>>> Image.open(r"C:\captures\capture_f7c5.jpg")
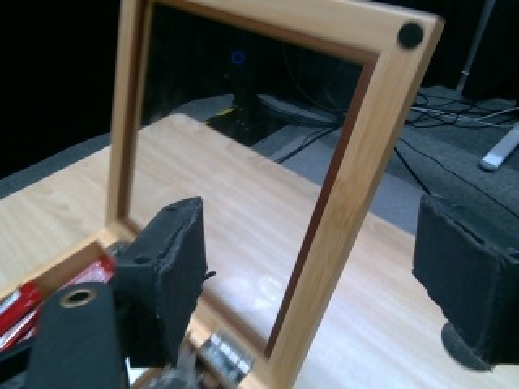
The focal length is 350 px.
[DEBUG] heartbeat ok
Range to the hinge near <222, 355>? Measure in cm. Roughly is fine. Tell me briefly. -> Around 25cm.
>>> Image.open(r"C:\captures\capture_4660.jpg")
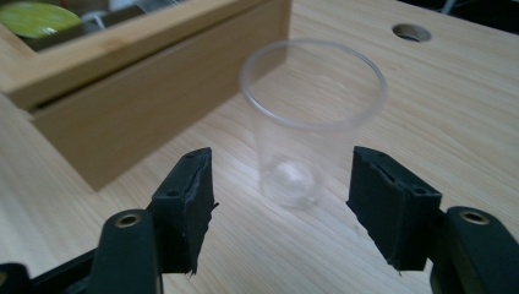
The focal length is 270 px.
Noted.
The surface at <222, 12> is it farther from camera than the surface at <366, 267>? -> yes
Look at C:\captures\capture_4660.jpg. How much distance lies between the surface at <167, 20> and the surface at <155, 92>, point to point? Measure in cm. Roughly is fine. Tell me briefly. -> ~5cm
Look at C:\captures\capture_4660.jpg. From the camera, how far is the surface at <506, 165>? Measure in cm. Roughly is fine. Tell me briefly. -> About 21cm.
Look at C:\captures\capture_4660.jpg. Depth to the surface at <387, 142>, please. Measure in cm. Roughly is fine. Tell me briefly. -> Approximately 23cm.
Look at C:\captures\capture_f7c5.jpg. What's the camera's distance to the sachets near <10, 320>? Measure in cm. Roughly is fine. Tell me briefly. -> 28cm or so.
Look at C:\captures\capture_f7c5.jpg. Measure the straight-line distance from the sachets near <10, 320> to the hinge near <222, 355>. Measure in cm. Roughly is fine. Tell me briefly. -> The distance is about 17cm.
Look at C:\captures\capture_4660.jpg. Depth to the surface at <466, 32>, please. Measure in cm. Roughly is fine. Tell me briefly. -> I'd estimate 35cm.
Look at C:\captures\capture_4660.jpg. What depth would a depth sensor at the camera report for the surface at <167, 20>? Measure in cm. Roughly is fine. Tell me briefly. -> Roughly 17cm.
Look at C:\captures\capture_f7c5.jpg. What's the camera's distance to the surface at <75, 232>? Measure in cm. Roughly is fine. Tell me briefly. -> It's roughly 44cm from the lens.
